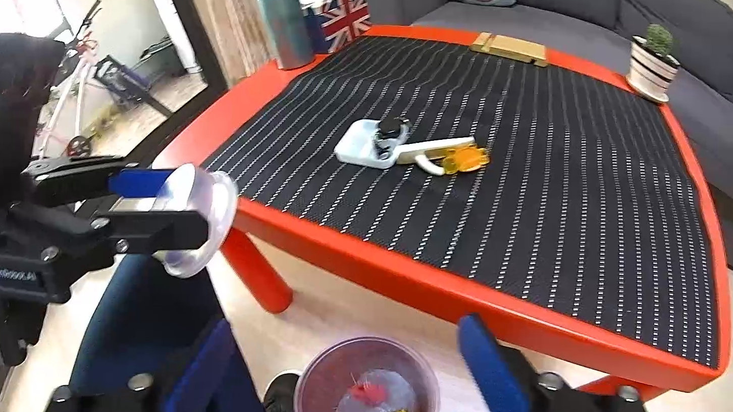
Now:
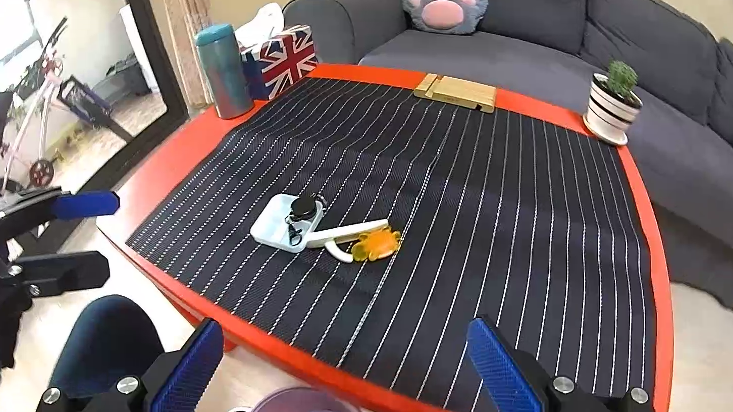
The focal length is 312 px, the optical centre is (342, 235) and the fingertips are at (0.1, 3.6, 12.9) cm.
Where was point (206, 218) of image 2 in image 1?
[280, 148]
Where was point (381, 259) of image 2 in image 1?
[470, 172]
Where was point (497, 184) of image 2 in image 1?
[561, 122]
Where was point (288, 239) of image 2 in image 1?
[375, 156]
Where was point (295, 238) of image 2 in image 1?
[383, 154]
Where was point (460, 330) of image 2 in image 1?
[553, 239]
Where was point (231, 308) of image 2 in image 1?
[320, 220]
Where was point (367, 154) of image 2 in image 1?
[440, 91]
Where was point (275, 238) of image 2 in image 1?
[363, 154]
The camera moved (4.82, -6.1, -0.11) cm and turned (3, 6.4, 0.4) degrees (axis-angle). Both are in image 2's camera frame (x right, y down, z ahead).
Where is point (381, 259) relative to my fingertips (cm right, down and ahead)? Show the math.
Match in image 1: (470, 172)
Lens distortion: small
Without the rotation = (470, 172) rotated by (-3, -6.4, -0.4) degrees = (430, 190)
Disparity in y = 190 - 259 = -69 px
Pixels from centre = 190 - 235 = -45 px
Depth = (focal length × move down - pixels from centre × move ahead) / disparity = (312 × (-6.1) - (-45) × (-0.11)) / (-69) = (-1903.2 - 4.95) / (-69) = -1908.15 / (-69) = 27.7 cm
Right of the camera = (x - centre x) × depth / focal length = (381 - 342) × 27.7 / 312 = 3.5 cm
Down from the camera = (y - centre y) × depth / focal length = (259 - 235) × 27.7 / 312 = 2.1 cm
Offset = (right, down, depth) - fingertips = (3.5, 2.1, 27.7) - (0.1, 3.6, 12.9) = (3.4, -1.5, 14.8) cm
Between the fingers? no
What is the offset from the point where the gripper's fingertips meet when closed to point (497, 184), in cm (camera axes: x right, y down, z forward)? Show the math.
Match in image 1: (561, 122)
Lens distortion: too large to triangulate
Estimated depth ≈ 30.8 cm
Right of the camera ≈ 16.9 cm
Down from the camera ≈ -5.6 cm
Offset = (right, down, depth) - fingertips = (16.9, -5.6, 30.8) - (0.1, 3.6, 12.9) = (16.8, -9.2, 17.9) cm
Between the fingers? no
